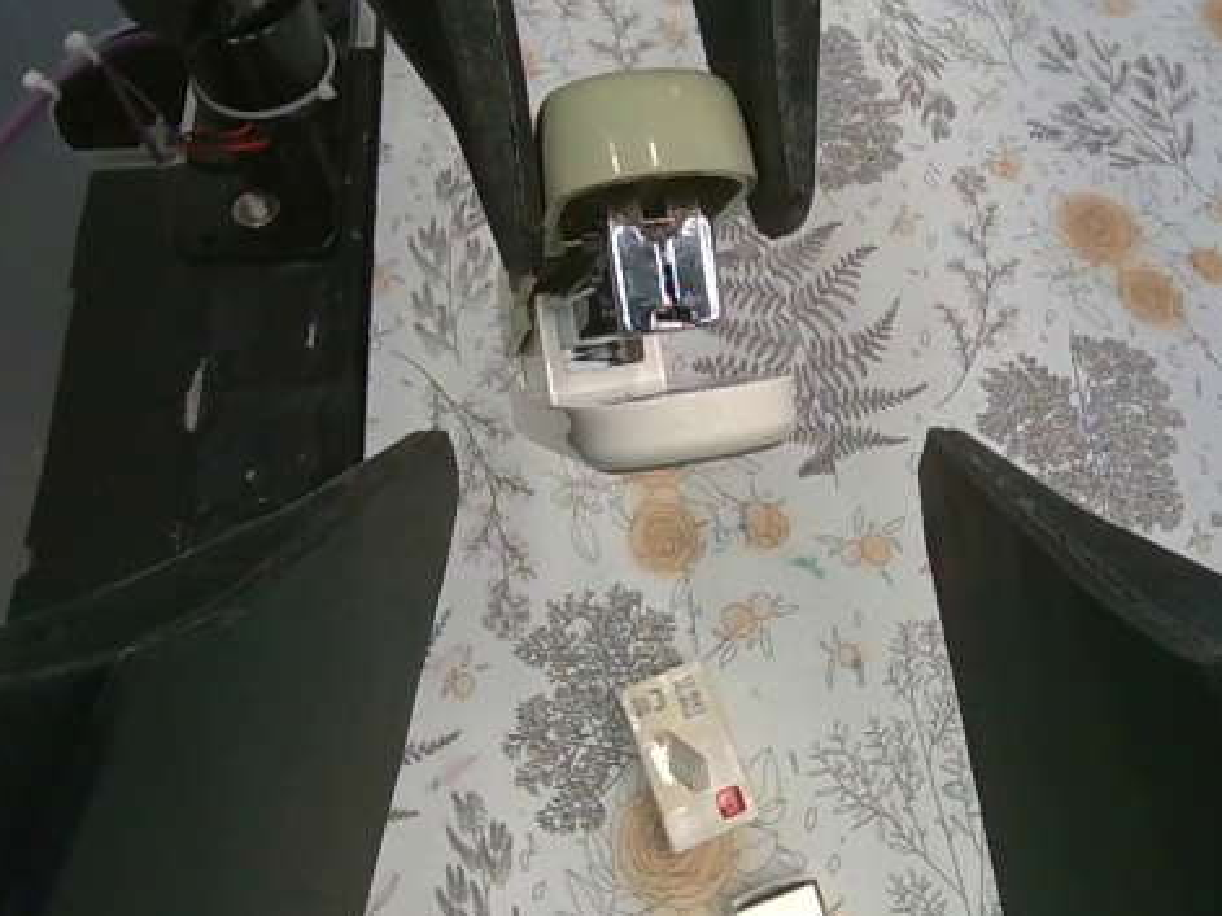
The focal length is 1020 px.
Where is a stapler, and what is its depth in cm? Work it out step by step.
Location: (647, 154)
Opposite edges: (604, 77), (665, 464)
Size in the image = √((665 − 604)² + (464 − 77)²) = 392 px
Physical size ≈ 4.9 cm
Distance from the camera = focal length × physical size / size in the image = 1020 × 4.9 / 392 = 12.8 cm
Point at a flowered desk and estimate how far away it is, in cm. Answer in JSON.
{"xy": [1215, 206], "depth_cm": 49.4}
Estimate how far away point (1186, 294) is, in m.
0.467
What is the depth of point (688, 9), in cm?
53.8
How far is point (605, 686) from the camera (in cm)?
36.5
